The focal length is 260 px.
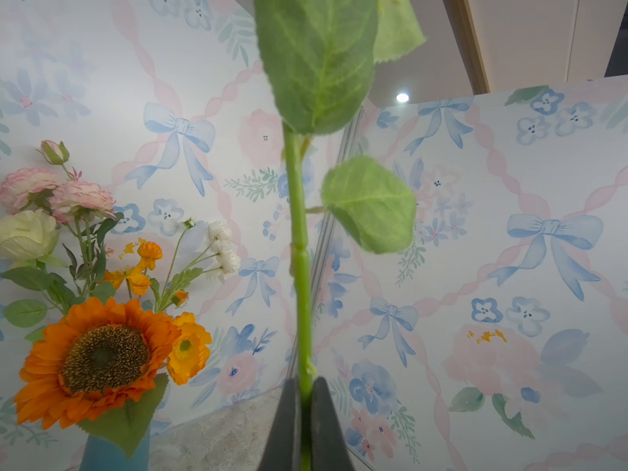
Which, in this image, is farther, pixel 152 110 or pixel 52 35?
pixel 152 110

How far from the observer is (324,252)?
92.8 cm

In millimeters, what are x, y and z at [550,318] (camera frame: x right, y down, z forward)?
(480, 158, 552)

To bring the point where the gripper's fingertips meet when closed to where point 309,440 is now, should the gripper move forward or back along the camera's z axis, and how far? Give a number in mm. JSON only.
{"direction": "back", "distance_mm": 17}

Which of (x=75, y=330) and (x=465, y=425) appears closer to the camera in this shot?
(x=75, y=330)

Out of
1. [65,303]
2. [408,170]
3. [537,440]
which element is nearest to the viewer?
[65,303]

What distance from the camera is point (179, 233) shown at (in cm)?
57.4

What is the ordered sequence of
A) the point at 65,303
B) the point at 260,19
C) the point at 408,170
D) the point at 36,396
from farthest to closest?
the point at 408,170, the point at 65,303, the point at 36,396, the point at 260,19

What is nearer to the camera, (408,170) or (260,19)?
(260,19)

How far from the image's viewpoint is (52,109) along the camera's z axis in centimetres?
39.4

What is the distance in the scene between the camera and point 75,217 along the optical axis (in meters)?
0.373

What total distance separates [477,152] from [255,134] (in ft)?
1.821

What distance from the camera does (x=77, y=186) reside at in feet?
1.159

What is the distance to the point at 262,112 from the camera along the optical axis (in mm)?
673

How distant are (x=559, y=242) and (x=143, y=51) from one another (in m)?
0.874

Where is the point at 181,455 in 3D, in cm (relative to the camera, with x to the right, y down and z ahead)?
(-29.4, 45.8, 56.2)

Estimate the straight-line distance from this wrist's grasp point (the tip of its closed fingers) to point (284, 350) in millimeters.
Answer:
887

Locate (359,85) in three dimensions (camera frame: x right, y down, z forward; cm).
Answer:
(1.3, -4.0, 7.7)

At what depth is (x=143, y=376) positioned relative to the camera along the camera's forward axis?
20.0 cm

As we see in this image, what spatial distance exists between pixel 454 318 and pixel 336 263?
1.252 feet

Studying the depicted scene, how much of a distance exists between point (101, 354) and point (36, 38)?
45.8cm

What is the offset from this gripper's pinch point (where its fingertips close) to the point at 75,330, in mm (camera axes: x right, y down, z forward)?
(-191, 20, 113)

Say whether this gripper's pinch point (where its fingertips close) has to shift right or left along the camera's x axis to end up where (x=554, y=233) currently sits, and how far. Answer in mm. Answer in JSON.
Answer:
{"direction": "right", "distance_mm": 498}

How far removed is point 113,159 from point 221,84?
0.271m

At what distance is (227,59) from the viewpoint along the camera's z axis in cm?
58.3

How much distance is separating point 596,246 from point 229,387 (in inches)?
36.13

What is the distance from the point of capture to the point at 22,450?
0.430 metres
